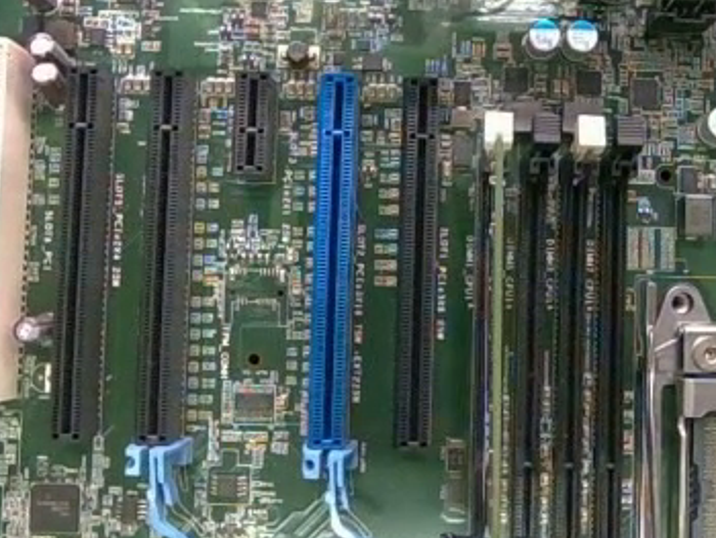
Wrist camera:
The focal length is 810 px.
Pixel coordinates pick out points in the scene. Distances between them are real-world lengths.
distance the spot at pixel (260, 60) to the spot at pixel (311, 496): 112 mm.
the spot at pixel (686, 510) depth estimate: 194 mm.
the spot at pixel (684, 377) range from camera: 194 mm.
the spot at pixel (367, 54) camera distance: 210 mm.
